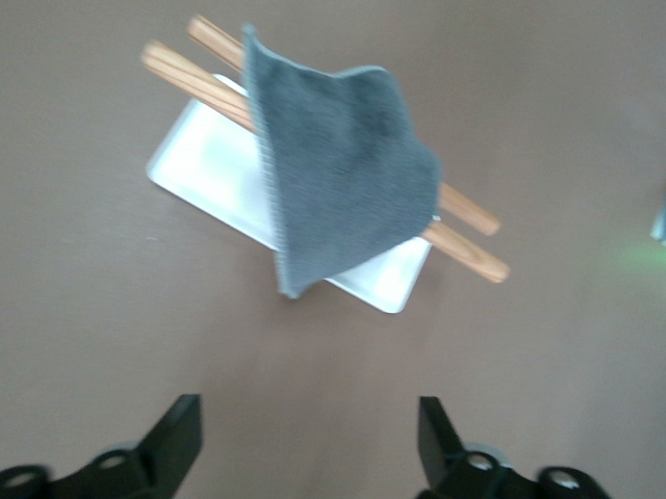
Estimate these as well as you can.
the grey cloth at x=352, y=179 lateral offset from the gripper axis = Right: 0.7 inches.
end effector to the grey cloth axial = 2.5 inches.
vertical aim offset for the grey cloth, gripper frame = Up: 3.8 inches.
